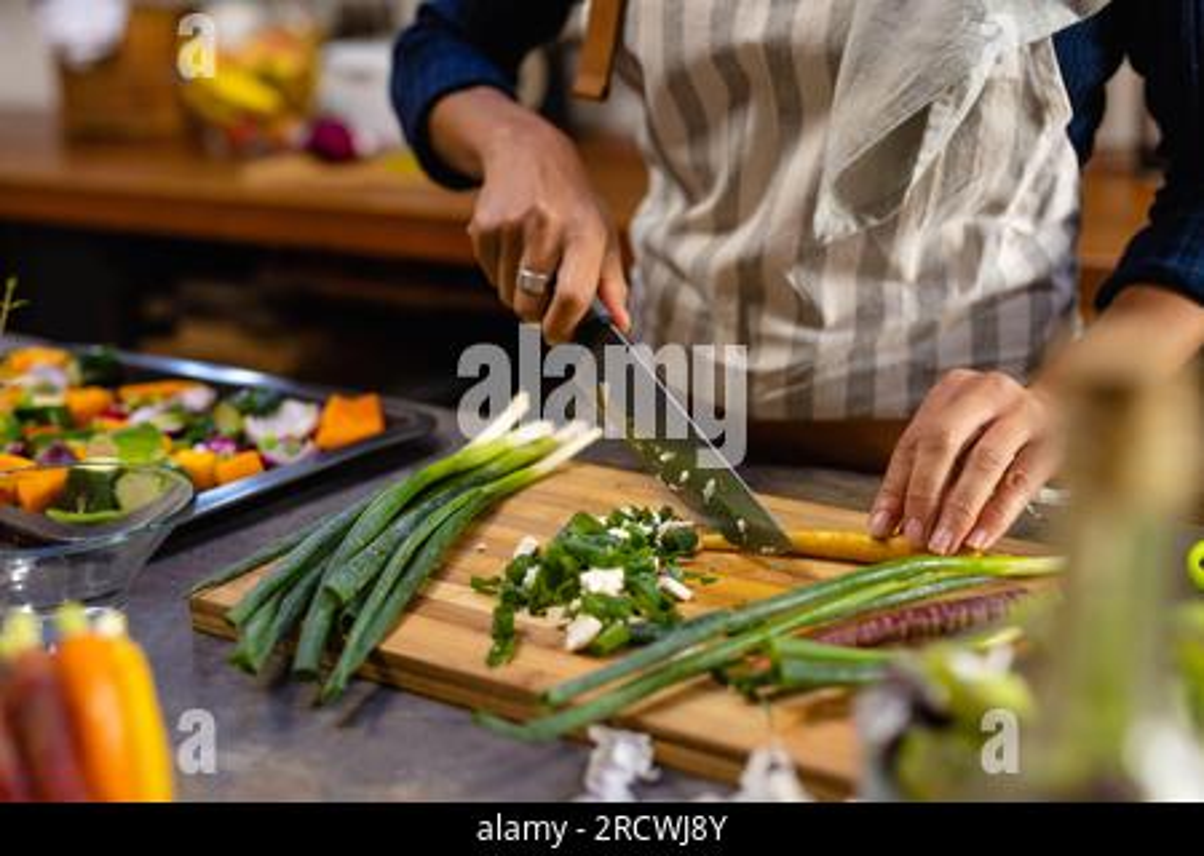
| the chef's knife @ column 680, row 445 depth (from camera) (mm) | 1409 |
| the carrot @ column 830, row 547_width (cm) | 1.6 |
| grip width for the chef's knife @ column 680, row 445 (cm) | 4.0 |
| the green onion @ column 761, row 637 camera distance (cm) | 120.0 |
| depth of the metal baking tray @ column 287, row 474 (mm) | 1542 |
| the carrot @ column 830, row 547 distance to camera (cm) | 137.2 |
